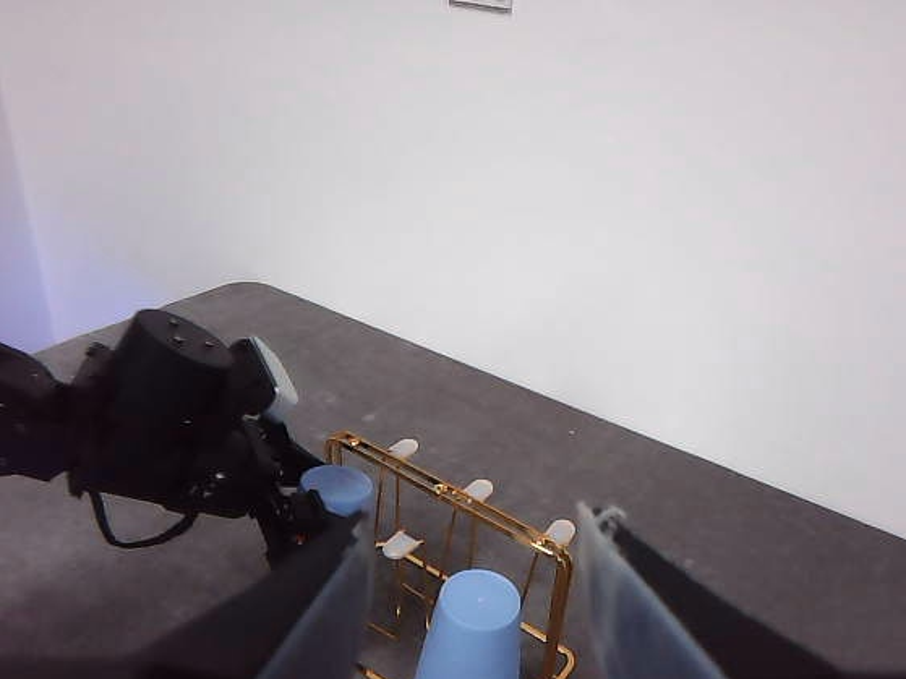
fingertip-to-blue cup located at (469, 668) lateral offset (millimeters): 14 left
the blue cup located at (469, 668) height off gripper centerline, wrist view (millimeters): 276 down
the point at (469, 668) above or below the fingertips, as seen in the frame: below
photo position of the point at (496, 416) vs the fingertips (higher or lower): higher
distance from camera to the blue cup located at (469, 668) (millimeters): 483
